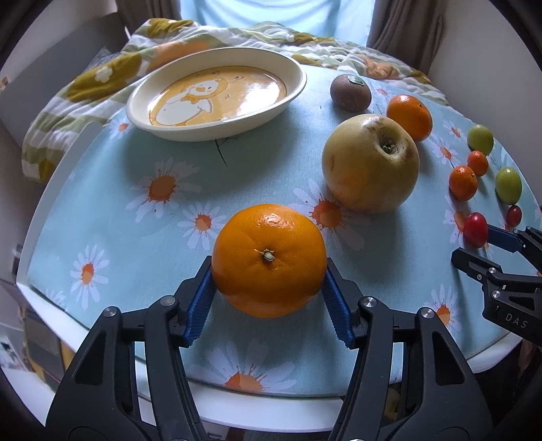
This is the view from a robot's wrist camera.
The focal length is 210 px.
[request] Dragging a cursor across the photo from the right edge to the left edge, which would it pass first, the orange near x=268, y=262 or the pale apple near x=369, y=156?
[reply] The pale apple.
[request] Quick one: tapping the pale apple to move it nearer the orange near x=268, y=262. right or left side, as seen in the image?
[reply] Right.
